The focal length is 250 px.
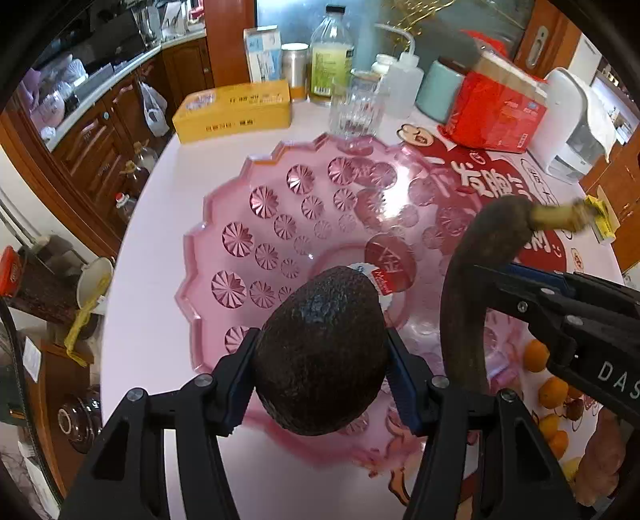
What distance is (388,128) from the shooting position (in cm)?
35.2

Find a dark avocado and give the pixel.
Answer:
[322,356]

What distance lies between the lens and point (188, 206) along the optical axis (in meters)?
0.26

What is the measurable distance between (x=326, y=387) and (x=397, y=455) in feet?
0.51

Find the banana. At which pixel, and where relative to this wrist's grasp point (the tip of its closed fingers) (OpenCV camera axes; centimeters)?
(462, 293), offset (7.1, -2.4, -2.4)

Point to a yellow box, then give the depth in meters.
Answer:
(234, 110), 0.285 meters

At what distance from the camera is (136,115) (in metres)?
0.91

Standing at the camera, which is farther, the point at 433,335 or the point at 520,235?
the point at 433,335

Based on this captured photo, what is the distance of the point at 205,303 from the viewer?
0.497 feet

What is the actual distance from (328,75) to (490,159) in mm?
339

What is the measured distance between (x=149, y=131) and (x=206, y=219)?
152.2 cm

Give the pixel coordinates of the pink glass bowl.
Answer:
(256, 224)

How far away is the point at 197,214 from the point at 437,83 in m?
0.47

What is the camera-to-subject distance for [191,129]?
0.29 m

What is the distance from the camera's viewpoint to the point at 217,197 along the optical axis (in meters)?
0.18

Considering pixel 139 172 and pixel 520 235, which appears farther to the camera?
pixel 139 172

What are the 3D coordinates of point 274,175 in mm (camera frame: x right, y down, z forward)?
(-40, -87, 210)

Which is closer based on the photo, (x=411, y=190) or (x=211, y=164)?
(x=411, y=190)

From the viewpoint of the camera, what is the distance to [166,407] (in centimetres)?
6.2

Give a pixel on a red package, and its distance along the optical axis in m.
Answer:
[496, 108], 0.267 m

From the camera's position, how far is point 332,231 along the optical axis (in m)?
0.24

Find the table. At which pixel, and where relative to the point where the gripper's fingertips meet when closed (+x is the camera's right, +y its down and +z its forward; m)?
(160, 224), offset (-0.188, -0.091, 0.115)

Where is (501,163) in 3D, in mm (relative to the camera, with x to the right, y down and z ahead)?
(368, -218, 358)
